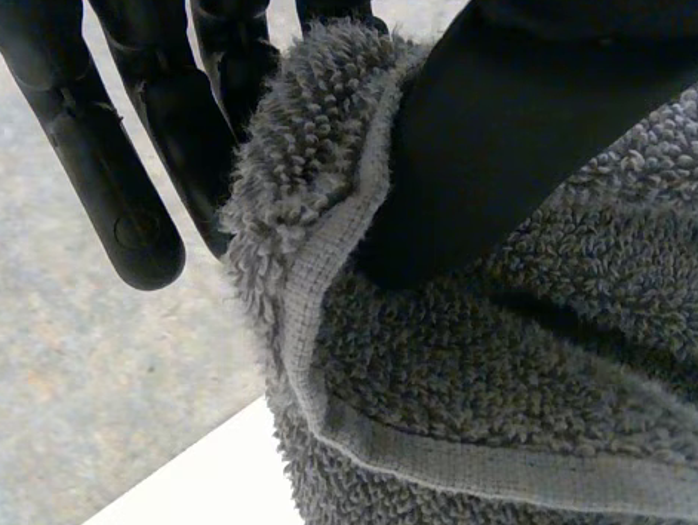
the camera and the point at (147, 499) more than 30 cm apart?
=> yes
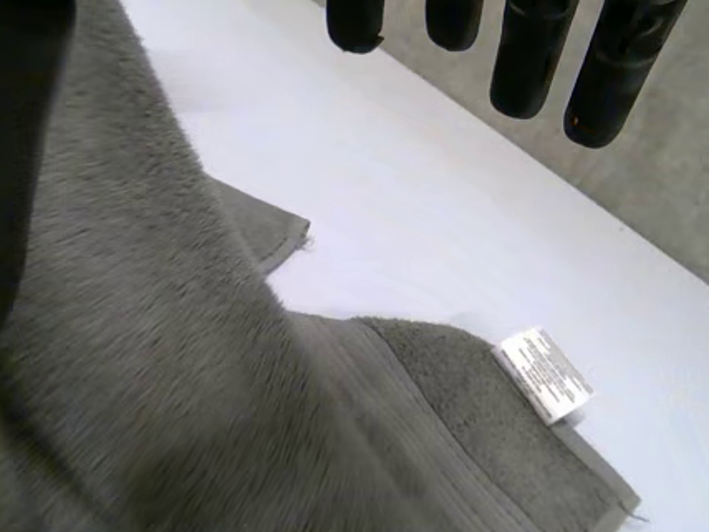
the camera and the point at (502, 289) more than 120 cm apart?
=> no
